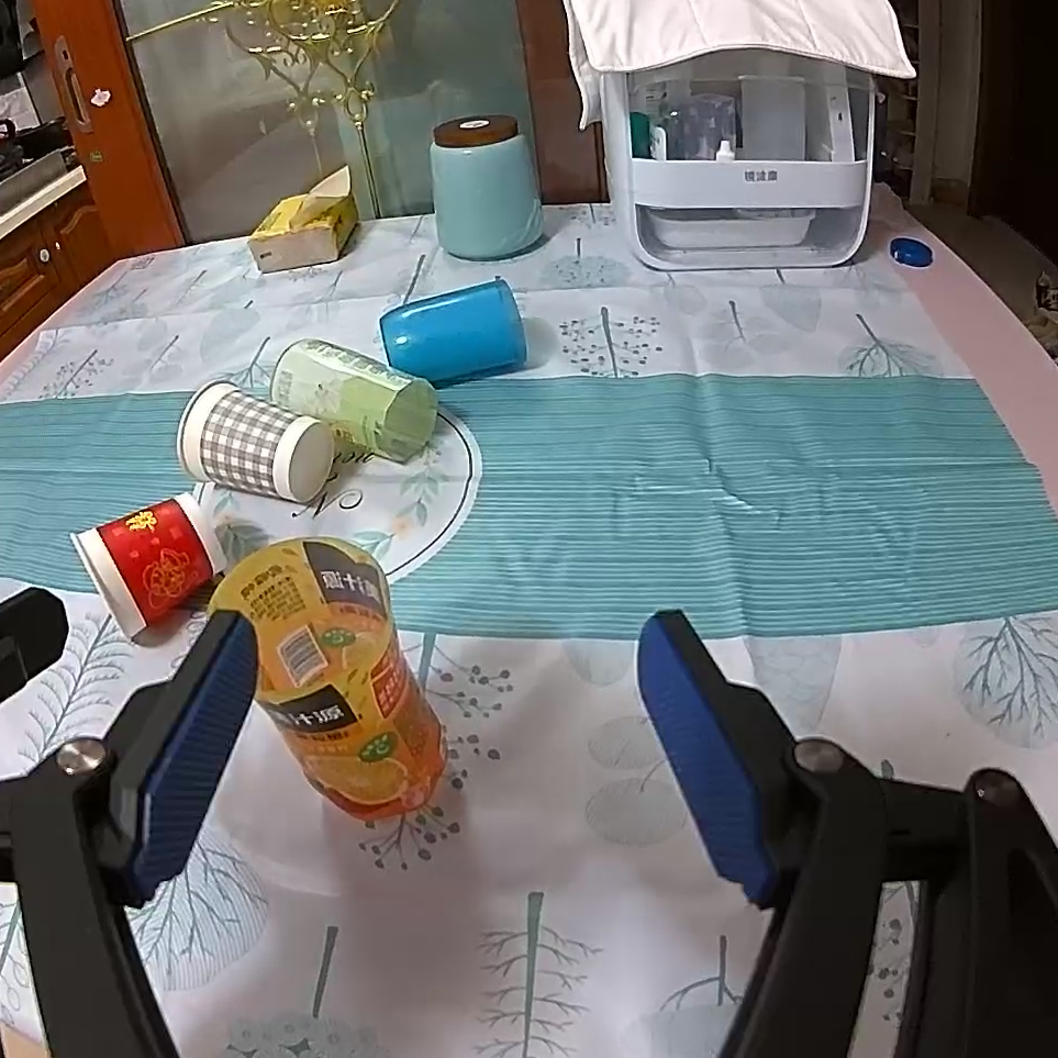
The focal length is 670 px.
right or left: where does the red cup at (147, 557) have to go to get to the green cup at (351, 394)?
right
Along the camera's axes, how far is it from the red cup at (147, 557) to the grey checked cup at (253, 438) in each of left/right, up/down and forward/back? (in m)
right 0.046 m; up 0.067 m; forward 0.061 m
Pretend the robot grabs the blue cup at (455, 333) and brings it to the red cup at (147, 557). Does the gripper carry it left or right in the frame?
left
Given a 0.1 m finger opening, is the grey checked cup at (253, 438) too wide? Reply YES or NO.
NO
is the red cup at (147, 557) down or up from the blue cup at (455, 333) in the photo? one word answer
down
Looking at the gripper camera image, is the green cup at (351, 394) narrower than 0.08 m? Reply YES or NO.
YES
